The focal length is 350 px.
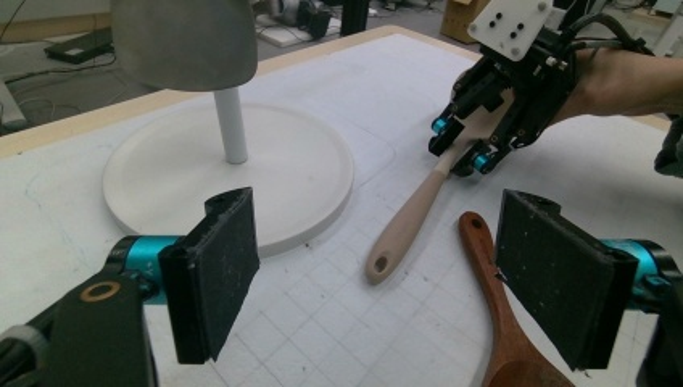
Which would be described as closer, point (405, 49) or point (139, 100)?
point (139, 100)

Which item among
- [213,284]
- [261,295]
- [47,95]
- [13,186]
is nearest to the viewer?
[213,284]

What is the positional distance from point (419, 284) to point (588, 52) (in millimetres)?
243

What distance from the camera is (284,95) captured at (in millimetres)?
429

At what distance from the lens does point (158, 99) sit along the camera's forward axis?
0.397m

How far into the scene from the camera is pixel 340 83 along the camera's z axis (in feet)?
1.550

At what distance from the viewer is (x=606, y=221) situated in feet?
1.050

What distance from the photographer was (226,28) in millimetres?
206

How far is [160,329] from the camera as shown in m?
0.204

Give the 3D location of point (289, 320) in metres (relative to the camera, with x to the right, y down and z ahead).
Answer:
(-0.033, 0.079, 0.217)

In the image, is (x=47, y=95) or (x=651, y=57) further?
(x=47, y=95)

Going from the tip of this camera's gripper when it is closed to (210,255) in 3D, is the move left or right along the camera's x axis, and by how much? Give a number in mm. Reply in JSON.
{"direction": "left", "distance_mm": 37}

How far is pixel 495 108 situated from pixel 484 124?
21 mm

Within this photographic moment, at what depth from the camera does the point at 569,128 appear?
1.484ft

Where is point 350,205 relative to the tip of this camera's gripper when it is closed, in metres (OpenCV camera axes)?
(-0.002, 0.003, 0.186)

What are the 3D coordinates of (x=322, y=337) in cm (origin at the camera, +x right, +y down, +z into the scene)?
(-1.1, 8.7, 21.1)

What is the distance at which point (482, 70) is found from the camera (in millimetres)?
319

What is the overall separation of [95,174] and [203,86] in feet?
0.486

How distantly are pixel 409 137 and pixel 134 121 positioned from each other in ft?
0.952

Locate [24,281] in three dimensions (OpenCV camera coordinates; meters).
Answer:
(-0.197, 0.055, 0.216)

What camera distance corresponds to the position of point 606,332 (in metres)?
0.067

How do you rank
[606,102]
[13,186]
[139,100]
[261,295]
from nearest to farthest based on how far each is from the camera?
1. [261,295]
2. [13,186]
3. [606,102]
4. [139,100]

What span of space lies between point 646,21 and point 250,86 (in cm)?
486.6

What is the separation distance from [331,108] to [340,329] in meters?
0.273

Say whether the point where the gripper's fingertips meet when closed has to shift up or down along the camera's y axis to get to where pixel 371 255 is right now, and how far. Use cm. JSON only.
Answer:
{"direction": "down", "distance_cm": 3.6}

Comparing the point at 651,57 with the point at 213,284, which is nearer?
the point at 213,284

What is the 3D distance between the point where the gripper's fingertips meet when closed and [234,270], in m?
0.047
